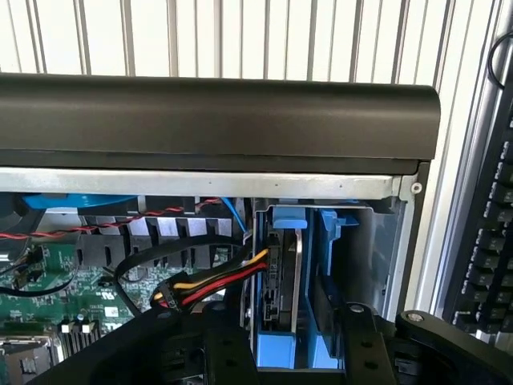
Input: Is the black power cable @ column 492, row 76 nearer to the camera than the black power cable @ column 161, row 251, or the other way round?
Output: The black power cable @ column 161, row 251
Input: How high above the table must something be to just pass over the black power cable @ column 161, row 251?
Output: 14.1 centimeters
